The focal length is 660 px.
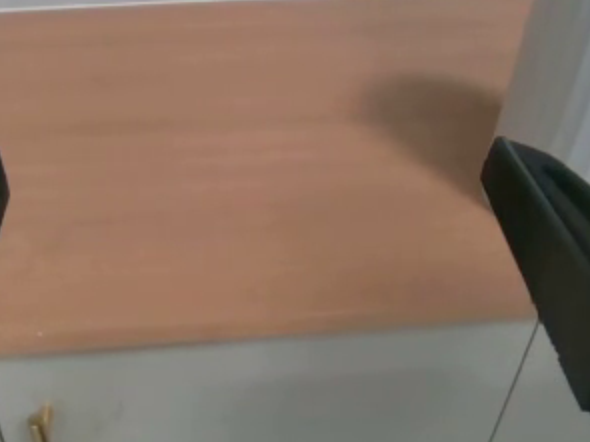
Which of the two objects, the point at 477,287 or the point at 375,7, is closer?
the point at 477,287

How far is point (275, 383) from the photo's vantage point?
1.531ft

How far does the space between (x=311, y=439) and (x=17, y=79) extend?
455mm

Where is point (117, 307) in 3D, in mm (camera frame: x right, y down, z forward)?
(-116, 56, 413)

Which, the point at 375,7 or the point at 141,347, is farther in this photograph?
the point at 375,7

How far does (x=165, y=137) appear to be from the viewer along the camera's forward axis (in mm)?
574

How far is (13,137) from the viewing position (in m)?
0.554

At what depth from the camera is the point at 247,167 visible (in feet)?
1.793

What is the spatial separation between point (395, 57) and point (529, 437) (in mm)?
403

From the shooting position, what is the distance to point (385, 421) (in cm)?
53.7

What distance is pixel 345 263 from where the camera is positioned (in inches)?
18.29

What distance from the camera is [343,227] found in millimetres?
495

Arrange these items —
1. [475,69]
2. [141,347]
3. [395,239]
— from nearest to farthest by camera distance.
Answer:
1. [141,347]
2. [395,239]
3. [475,69]

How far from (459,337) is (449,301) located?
2.8 cm

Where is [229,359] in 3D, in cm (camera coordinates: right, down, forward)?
(-4.5, 9.1, 43.4)

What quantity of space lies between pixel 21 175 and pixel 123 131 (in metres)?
0.109

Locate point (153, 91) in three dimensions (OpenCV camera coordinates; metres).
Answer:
(-0.144, -0.131, 0.639)

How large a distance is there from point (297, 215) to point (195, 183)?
8.9 centimetres

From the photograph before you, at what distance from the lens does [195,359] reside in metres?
0.427

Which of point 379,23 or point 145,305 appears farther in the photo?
point 379,23

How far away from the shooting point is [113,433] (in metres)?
0.479

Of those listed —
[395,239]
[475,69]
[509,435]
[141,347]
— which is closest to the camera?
[141,347]

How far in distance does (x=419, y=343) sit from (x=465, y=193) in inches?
5.52
